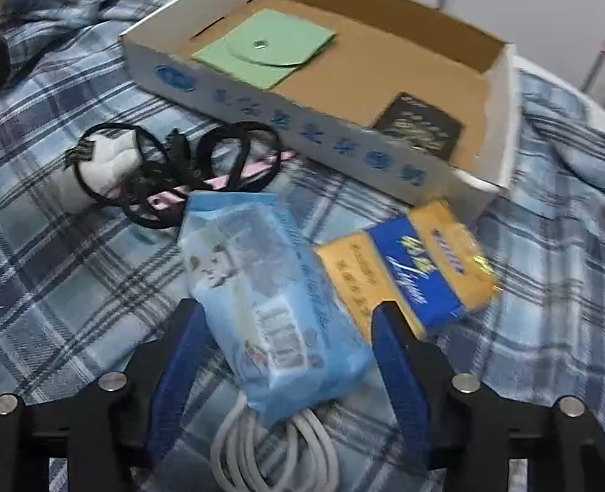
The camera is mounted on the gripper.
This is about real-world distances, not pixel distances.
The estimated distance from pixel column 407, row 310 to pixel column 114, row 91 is 23.3cm.
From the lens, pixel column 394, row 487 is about 12.9cm away.
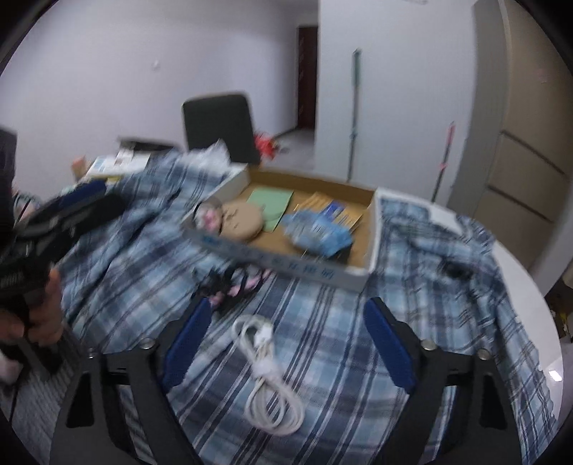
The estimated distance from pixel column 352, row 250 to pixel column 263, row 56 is 321.9cm.
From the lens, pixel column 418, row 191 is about 120.3cm away.
